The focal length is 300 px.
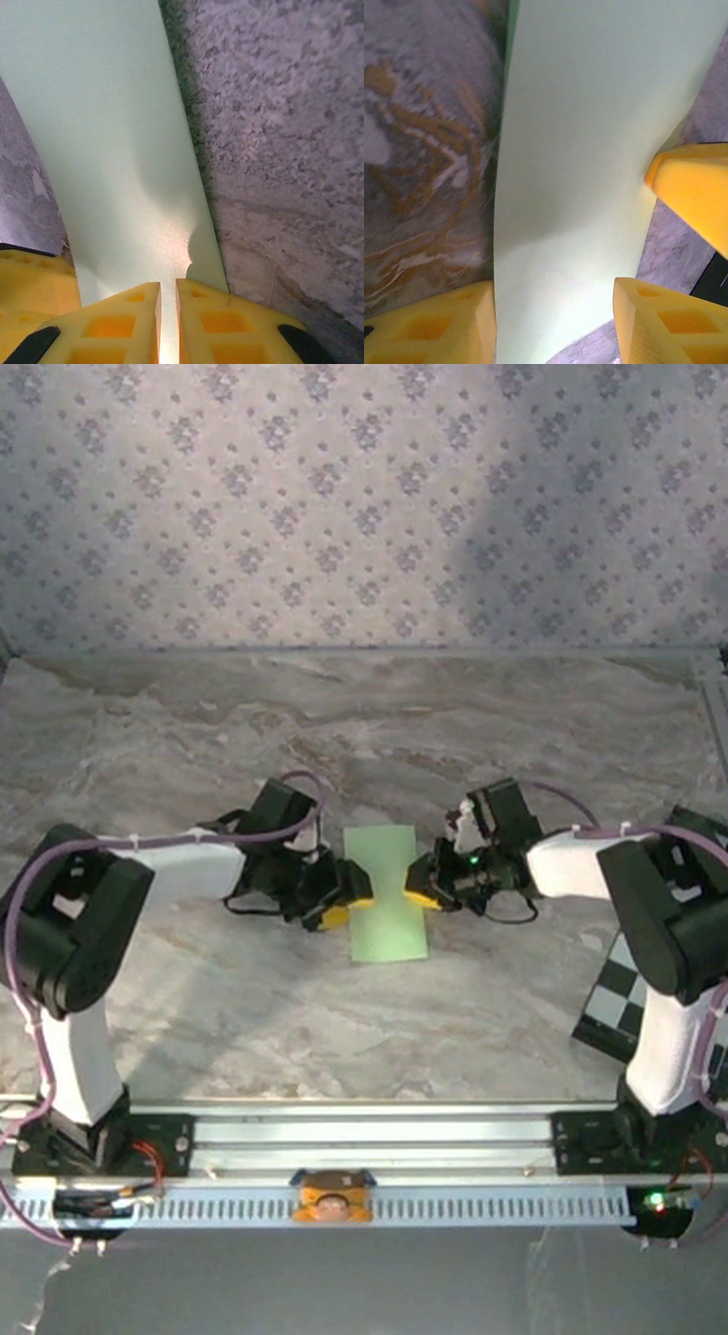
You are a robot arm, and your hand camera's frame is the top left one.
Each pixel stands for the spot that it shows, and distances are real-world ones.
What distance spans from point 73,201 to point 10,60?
74 millimetres

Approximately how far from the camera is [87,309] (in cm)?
7.1

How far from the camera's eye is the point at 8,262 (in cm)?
15.4

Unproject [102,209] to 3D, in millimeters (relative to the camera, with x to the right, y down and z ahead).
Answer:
(-31, 11, 114)

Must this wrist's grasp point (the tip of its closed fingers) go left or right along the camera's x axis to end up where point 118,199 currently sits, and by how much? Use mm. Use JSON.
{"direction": "left", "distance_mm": 18}

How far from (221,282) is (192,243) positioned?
13 millimetres

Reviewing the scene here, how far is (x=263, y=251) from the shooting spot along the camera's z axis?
2.65 inches

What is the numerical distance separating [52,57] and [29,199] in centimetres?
11.7

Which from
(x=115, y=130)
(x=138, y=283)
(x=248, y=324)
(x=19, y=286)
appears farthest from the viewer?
(x=19, y=286)

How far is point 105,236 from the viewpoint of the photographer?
119 mm

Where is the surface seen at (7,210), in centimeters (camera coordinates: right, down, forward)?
(-15.7, 2.5, 25.6)

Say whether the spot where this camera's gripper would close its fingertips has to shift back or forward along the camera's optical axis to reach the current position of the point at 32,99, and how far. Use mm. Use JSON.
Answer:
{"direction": "forward", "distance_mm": 37}

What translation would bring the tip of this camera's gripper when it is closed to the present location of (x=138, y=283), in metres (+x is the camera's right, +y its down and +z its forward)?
(-0.013, 0.003, 0.019)

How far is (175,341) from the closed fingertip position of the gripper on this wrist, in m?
0.03

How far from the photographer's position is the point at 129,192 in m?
0.10

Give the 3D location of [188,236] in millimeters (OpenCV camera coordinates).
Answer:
(2, 15, 82)

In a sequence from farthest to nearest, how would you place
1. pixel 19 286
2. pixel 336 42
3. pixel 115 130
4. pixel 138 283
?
pixel 19 286 → pixel 138 283 → pixel 115 130 → pixel 336 42

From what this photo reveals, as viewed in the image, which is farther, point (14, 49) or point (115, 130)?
point (14, 49)

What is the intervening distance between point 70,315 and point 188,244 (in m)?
0.04

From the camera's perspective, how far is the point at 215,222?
75mm

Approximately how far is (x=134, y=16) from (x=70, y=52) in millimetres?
35

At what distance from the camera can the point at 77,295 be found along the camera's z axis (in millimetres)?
155

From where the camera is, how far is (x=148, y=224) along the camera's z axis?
9.3 cm

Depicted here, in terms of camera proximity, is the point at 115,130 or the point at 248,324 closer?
the point at 248,324

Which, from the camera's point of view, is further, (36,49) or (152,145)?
(36,49)

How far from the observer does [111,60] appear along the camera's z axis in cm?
8.2

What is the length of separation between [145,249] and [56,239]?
0.324 feet
